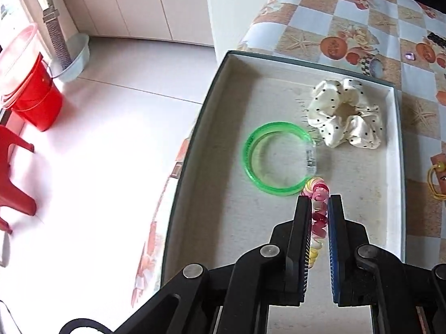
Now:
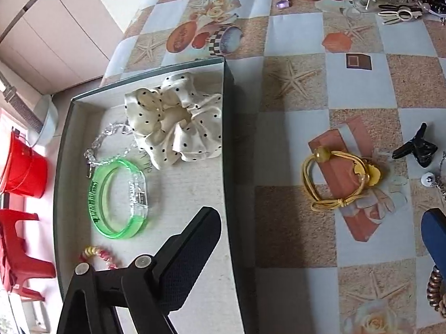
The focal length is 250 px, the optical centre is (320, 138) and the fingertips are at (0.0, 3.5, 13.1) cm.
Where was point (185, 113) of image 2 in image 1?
[353, 110]
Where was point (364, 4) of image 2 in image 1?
out of view
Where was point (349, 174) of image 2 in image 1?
out of view
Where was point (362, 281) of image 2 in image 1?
out of view
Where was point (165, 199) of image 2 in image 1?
[333, 170]
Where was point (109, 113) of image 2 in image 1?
[264, 81]
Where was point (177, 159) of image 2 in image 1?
[343, 142]
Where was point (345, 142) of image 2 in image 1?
out of view
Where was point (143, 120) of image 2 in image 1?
[331, 104]
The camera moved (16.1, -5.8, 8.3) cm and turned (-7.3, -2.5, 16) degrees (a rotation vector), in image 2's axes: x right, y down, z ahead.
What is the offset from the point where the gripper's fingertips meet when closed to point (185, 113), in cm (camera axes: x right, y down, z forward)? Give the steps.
Same point in image 1: (353, 110)
Lens distortion: too large to triangulate
Depth by eye ≈ 19.4 cm
Right of the camera ≈ -11.8 cm
Down from the camera ≈ -2.2 cm
From the fingertips = (right, down, depth) − fingertips = (-11.8, -2.2, 19.4) − (0.0, 3.5, 13.1) = (-11.8, -5.7, 6.3) cm
Between the fingers? no
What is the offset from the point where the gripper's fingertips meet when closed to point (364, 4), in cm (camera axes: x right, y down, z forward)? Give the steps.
Same point in image 1: out of view, so can't triangulate
Depth by eye ≈ 26.5 cm
Right of the camera ≈ 5.3 cm
Down from the camera ≈ -16.1 cm
From the fingertips = (right, down, depth) − fingertips = (5.3, -16.1, 26.5) − (0.0, 3.5, 13.1) = (5.3, -19.6, 13.4) cm
Between the fingers? no
